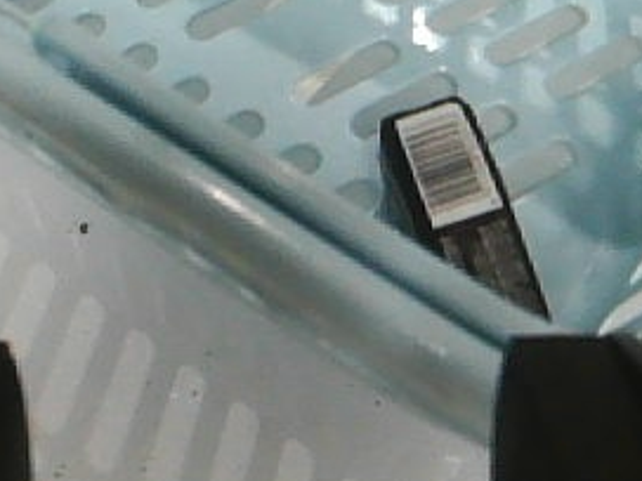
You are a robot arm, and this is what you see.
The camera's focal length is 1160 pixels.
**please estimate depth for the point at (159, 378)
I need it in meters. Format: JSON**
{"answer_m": 0.352}

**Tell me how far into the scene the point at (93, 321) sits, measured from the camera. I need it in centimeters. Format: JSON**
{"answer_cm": 35.7}

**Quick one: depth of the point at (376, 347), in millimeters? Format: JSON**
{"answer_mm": 171}

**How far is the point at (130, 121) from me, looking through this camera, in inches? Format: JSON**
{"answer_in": 6.9}

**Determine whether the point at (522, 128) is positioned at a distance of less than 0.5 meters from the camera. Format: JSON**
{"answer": true}

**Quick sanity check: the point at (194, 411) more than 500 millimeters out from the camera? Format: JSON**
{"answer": false}

